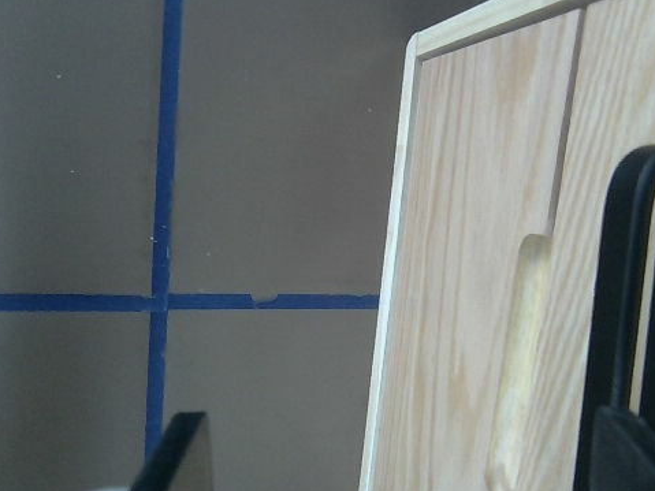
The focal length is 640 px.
Q: is the notch located at (521, 359) behind the spot at (130, 82) depth-wise
Write 1 for yes and 0 for no.
A: 0
Q: How far does the spot at (290, 483) lie from the point of view of this shot? Tell me briefly.
A: About 0.420m.
Q: I'm wondering how far the notch located at (521, 359) is from the spot at (130, 82). Tell me briefly.
A: I get 0.253m.
Q: From the viewpoint of this shot, is the spot at (105, 30) under 0.7m away? Write 1 for yes and 0 for no.
A: 1
Q: Looking at this photo, what's the depth of the spot at (305, 78)? Tell me briefly.
A: It's 0.389m away.
